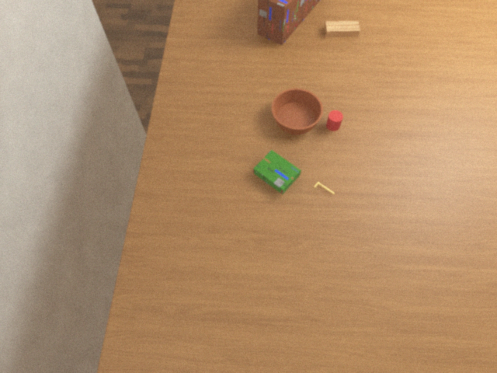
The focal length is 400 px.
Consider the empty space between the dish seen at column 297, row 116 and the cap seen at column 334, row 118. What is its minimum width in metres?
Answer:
Approx. 0.011 m
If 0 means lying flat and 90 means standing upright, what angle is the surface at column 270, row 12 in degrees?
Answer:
Approx. 90 degrees
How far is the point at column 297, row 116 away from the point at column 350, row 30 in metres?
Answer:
Approx. 0.246 m
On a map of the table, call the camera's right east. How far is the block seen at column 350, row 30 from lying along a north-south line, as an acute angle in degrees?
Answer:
Approx. 90 degrees
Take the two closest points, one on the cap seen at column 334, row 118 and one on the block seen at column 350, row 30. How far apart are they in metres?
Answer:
Approx. 0.217 m
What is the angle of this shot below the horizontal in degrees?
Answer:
Approx. 63 degrees
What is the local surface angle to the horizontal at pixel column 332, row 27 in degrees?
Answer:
Approx. 2 degrees
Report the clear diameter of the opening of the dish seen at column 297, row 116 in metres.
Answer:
Approx. 0.087 m
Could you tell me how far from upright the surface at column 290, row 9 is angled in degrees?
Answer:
Approx. 1 degree
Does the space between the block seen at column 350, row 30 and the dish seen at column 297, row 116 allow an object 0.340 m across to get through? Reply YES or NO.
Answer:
NO
